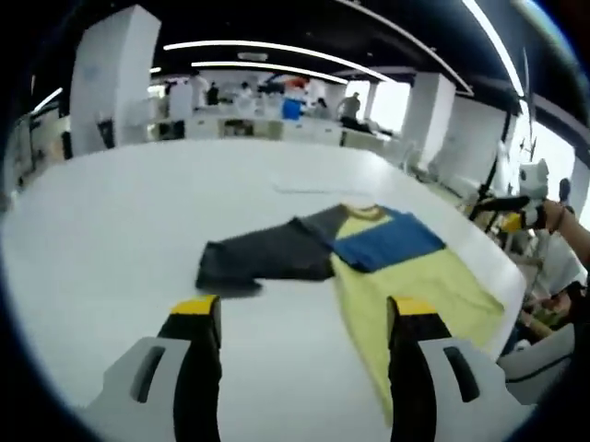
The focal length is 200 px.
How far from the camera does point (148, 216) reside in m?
0.307

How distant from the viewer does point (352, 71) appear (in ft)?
16.205

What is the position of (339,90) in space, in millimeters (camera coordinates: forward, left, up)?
(5641, -1283, 4273)

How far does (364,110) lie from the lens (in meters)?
5.360

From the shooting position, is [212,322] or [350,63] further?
[350,63]

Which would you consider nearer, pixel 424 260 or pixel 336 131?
pixel 424 260

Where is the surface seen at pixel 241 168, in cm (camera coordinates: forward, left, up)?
(57.7, 19.0, 14.4)

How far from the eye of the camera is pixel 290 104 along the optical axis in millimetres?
2180

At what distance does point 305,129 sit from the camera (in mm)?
2253

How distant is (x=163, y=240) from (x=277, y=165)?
1.516 ft

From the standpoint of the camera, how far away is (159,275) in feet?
0.695

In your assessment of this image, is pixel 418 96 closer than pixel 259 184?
No

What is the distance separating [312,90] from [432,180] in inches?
187.23

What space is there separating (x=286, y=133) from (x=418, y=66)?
3.814 metres

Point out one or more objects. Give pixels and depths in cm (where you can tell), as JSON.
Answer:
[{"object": "white round table", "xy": [111, 212]}, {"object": "T-shirt", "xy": [364, 263], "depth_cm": 30.6}]

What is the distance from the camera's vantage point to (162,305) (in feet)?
0.583

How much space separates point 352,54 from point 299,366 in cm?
586.8

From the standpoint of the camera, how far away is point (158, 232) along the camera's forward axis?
0.281 m
